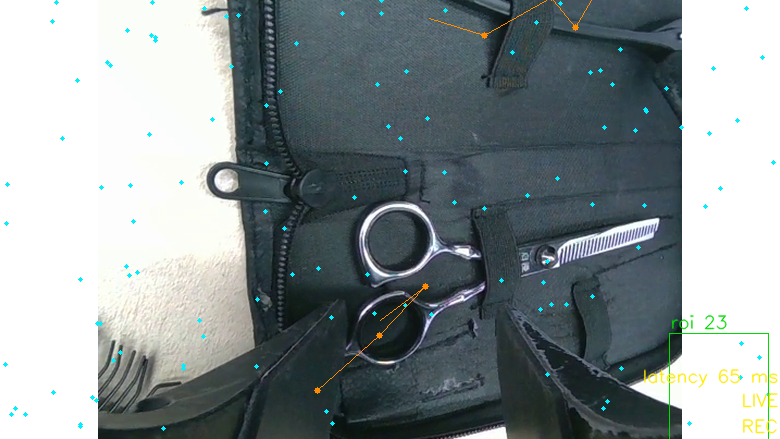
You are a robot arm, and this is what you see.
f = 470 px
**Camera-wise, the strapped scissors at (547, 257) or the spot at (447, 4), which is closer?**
The spot at (447, 4).

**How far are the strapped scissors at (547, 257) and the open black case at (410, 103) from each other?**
About 8.2 cm.

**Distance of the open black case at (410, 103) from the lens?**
About 14.7 cm.

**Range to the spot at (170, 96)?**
About 13.1 cm.

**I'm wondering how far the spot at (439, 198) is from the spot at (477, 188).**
About 1.6 cm.

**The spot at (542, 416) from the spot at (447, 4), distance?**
About 12.4 cm.

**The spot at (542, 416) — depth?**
About 7.1 cm.

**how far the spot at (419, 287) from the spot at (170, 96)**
About 9.1 cm.

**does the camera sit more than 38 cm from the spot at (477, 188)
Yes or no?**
No.

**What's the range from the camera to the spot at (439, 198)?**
About 15.8 cm.

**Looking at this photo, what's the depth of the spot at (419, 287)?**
About 15.8 cm.

